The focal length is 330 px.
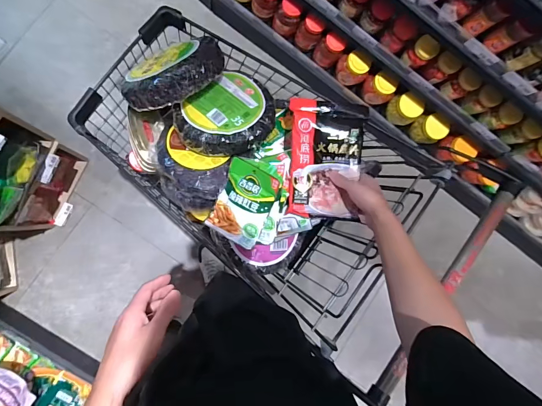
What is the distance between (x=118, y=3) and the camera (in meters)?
1.312

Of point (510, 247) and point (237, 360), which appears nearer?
point (237, 360)

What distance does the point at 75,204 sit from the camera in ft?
4.000

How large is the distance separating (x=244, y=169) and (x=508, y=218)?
1.335m

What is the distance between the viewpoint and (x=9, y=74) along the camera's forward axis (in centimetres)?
119.1

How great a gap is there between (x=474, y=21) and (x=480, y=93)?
26.9 cm

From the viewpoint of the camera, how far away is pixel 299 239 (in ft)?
2.456

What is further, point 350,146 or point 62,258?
point 62,258

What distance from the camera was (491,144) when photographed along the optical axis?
1186 millimetres

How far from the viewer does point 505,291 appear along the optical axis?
5.057 ft

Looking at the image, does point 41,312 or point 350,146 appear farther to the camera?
point 41,312

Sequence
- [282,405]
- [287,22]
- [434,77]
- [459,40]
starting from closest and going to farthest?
[282,405] → [459,40] → [434,77] → [287,22]

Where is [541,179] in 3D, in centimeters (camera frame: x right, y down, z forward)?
(91.6, -8.0, 119.8)

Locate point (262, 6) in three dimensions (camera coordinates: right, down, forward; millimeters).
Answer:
(-36, -709, 1188)

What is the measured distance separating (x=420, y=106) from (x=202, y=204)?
3.001 ft

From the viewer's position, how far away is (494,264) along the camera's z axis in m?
1.527

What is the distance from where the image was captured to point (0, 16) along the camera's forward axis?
1.192 m

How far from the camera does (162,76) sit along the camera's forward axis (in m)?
0.555

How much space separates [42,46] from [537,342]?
8.205ft

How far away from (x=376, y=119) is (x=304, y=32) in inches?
16.63

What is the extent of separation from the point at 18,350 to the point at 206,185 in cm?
95.1

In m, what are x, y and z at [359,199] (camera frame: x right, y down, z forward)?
(0.152, -0.006, 0.585)

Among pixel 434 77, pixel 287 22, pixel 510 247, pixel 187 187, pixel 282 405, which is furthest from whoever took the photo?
pixel 510 247
